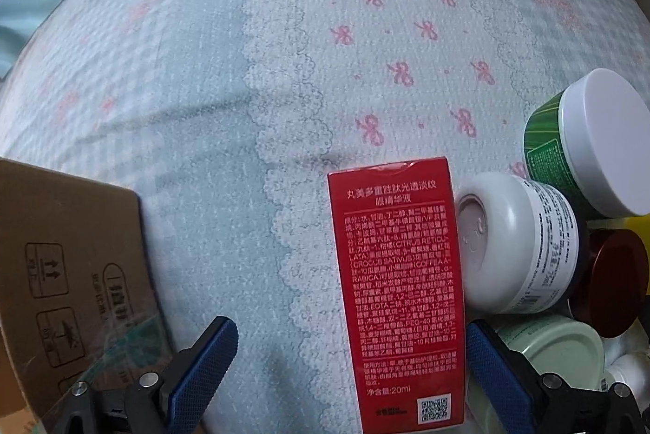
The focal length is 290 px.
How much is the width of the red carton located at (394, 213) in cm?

3.9cm or so.

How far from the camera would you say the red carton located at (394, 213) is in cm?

Estimated at 8.9cm.

